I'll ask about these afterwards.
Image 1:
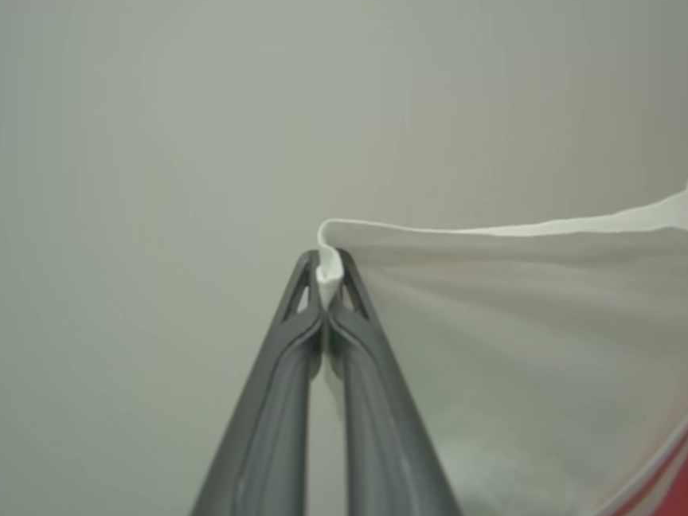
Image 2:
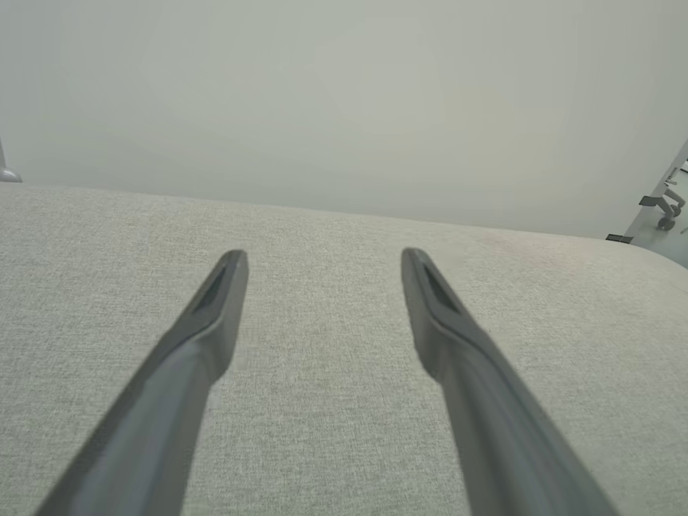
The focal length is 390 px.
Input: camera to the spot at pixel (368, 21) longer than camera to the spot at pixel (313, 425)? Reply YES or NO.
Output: YES
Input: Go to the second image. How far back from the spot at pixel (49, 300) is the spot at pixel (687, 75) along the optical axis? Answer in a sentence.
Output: The camera's distance to the spot at pixel (687, 75) is greater than its distance to the spot at pixel (49, 300) by 40.6 centimeters.
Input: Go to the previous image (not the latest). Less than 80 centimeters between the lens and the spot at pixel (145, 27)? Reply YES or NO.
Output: YES
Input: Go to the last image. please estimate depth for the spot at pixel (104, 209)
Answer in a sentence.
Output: Relative to the camera, the spot at pixel (104, 209) sits at a depth of 35.8 centimeters.
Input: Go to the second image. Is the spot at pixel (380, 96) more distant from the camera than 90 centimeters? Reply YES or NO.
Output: NO
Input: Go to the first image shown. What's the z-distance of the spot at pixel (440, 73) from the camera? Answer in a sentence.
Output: From where the picture was taken, the spot at pixel (440, 73) is about 41.1 centimeters away.
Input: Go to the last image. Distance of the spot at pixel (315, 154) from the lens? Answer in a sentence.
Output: The camera is separated from the spot at pixel (315, 154) by 65.0 centimeters.
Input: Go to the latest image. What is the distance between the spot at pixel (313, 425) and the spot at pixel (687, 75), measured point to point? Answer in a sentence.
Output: The Euclidean distance from the spot at pixel (313, 425) to the spot at pixel (687, 75) measures 83.1 centimeters.
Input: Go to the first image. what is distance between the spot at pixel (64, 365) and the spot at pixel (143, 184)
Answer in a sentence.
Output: The distance of the spot at pixel (64, 365) from the spot at pixel (143, 184) is about 20.0 centimeters.
